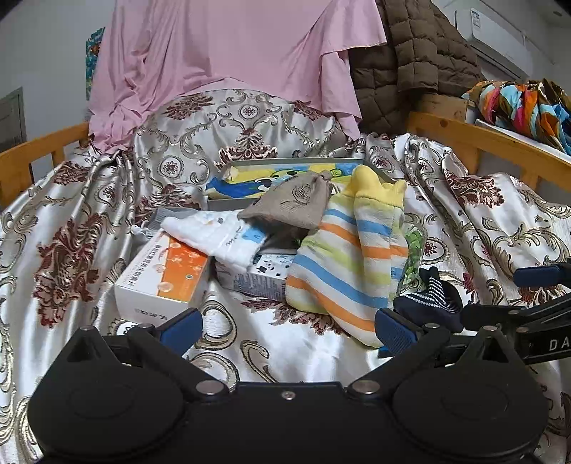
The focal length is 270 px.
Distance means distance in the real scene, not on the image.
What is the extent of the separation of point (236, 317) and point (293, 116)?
0.638 m

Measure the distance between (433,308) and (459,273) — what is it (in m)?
0.117

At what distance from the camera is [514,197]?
1.049ft

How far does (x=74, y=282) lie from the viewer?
0.715ft

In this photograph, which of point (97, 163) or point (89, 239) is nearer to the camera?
point (89, 239)

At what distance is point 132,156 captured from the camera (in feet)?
1.807

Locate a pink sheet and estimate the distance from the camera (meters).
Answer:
(232, 54), 0.869 meters

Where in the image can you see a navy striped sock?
[432, 296]

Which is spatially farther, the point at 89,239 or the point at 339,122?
the point at 339,122

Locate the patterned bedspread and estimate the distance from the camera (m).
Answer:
(71, 221), 0.263 m

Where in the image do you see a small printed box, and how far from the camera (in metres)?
(257,278), 0.294 metres

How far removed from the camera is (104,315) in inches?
7.32

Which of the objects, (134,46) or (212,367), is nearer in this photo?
(212,367)

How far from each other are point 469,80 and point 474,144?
0.403 m

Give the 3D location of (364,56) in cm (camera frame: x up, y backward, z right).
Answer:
(65.9, -73.1, 26.5)

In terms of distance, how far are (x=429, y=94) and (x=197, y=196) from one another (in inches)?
29.50

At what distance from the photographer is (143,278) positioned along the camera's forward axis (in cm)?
22.2

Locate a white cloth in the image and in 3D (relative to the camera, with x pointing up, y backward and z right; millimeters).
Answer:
(218, 236), at (11, -288, -78)

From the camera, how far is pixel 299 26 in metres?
0.868

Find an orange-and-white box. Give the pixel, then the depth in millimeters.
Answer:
(164, 278), 230 millimeters

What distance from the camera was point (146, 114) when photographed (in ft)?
2.701

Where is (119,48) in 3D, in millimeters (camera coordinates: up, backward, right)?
(859, -738, -737)

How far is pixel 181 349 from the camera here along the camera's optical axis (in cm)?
11.0
